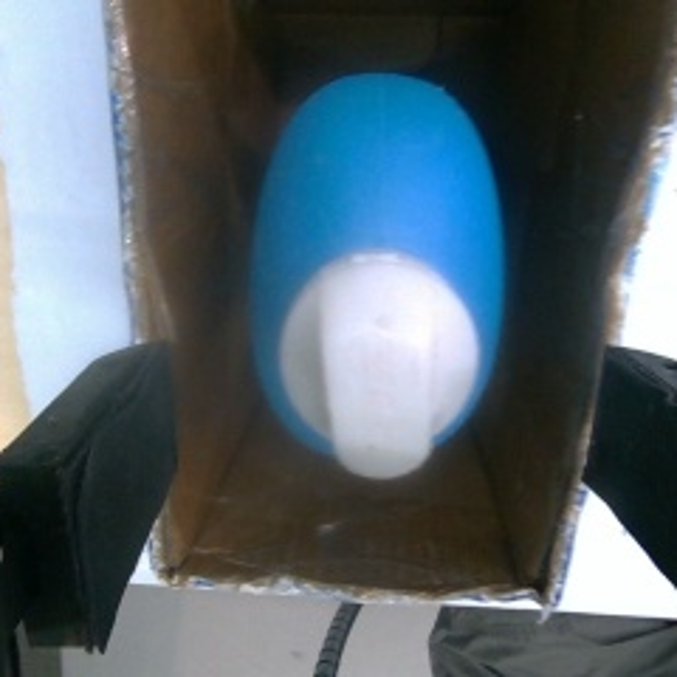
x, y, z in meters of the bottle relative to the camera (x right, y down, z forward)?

(0.010, -0.012, 0.098)

